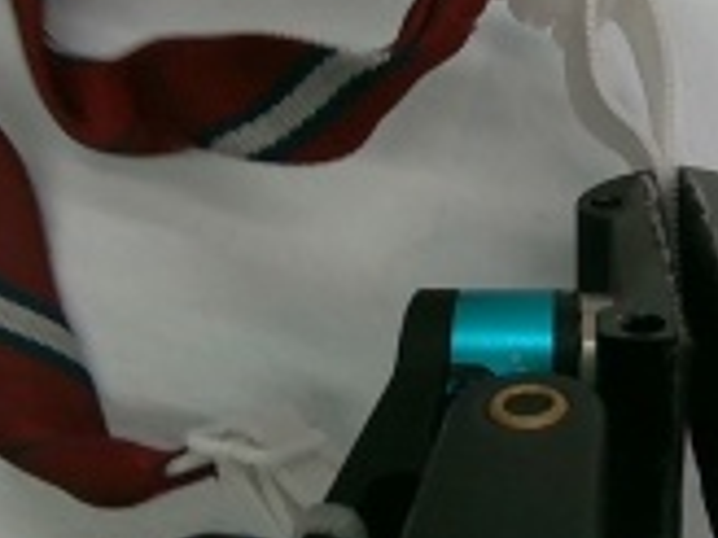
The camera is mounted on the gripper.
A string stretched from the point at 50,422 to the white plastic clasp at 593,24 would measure 8.2 centimeters.
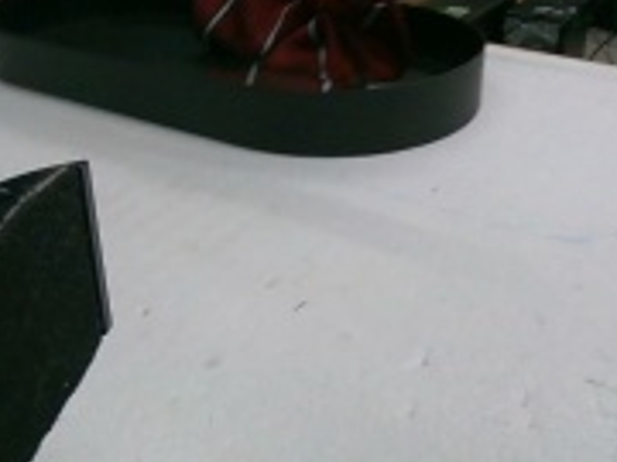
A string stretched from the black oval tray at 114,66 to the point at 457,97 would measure 15.7 centimeters.
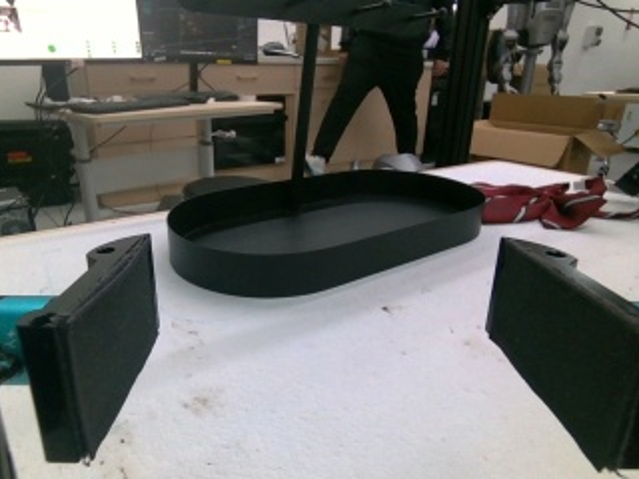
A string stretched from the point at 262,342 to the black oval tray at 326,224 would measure 19.6 centimeters.
